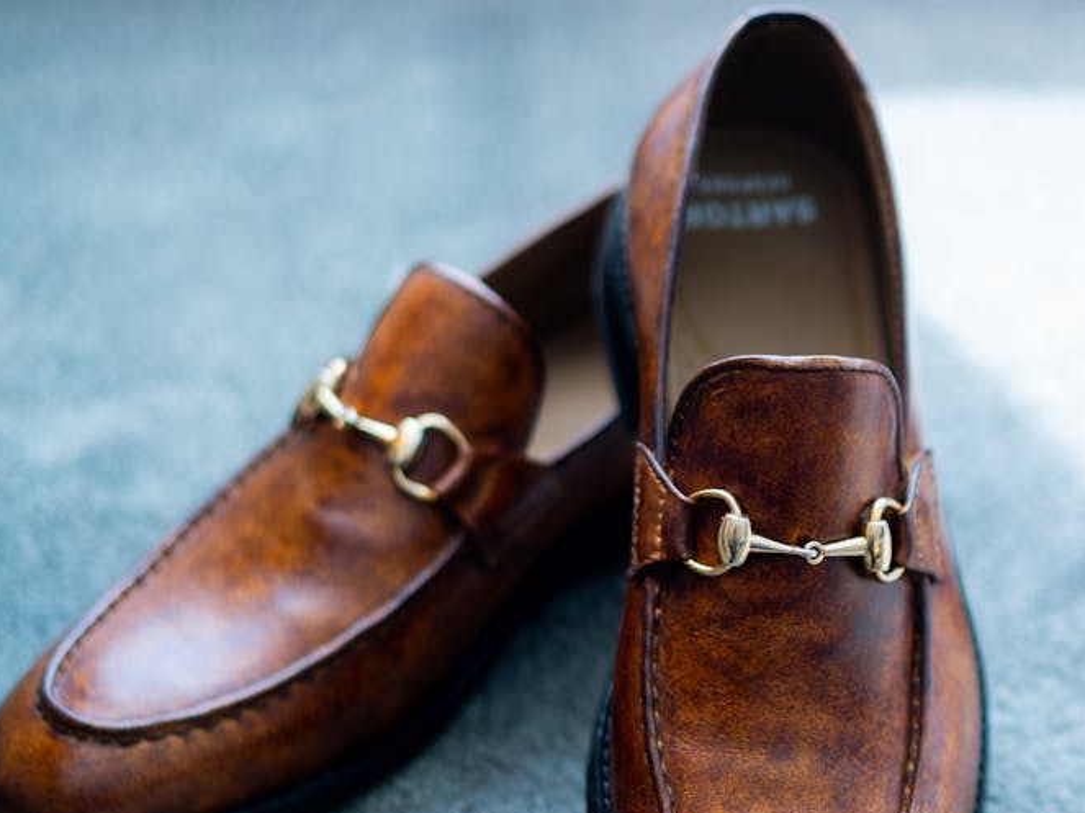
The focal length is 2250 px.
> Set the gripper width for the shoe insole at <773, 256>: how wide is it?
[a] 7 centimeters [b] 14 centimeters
[a]
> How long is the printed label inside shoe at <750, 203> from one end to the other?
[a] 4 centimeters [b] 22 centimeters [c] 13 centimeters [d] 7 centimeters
[a]
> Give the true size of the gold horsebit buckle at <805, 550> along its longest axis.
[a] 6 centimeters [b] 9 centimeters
[a]
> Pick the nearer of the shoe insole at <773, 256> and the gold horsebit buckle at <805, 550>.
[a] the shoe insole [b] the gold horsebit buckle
[b]
